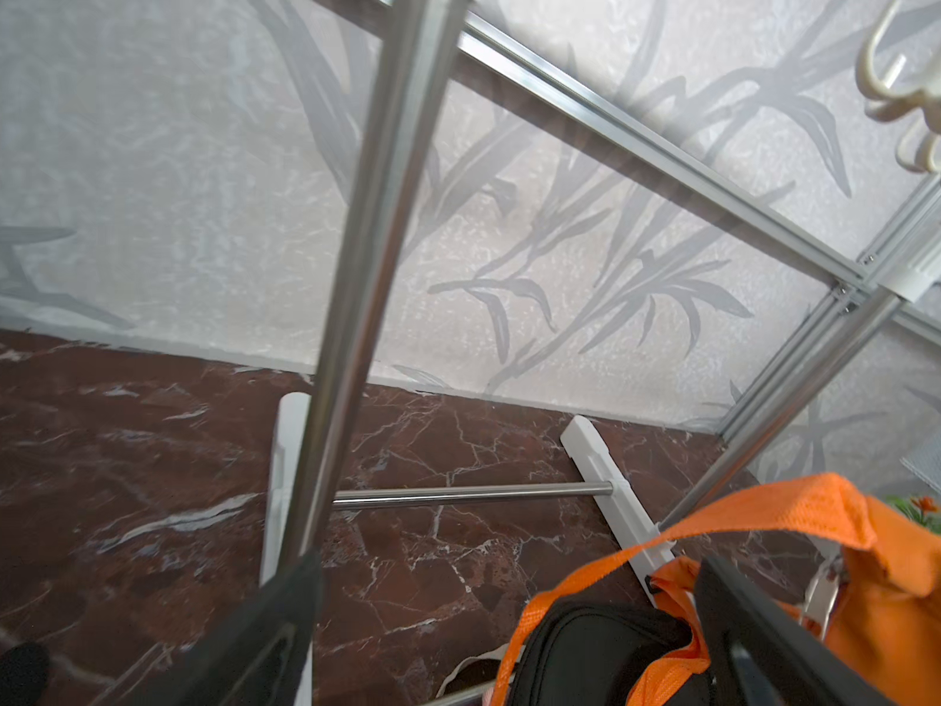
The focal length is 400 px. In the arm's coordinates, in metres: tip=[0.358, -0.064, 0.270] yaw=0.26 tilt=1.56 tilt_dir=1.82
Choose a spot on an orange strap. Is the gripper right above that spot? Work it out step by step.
Orange strap: at (817, 506)
Spot straight below the gripper: below the picture
Error right in the picture ≈ 0.102 m
Error up in the picture ≈ 0.034 m
Picture right, in the arm's axes = (cos(yaw), sin(yaw)) = (cos(0.26), sin(0.26)) = (0.966, 0.257)
Picture up, in the arm's axes = (-sin(yaw), cos(yaw)) = (-0.257, 0.966)
Move = error right × picture right + error up × picture up = 0.102 × (0.966, 0.257) + 0.034 × (-0.257, 0.966) = (0.090, 0.059) m
New position = tip + move = (0.358, -0.064) + (0.090, 0.059) = (0.448, -0.005) m
Length of the move = √(0.090² + 0.059²) = 0.108 m
Lined up (within 0.02 m)? 0.108 ≥ 0.02, so no
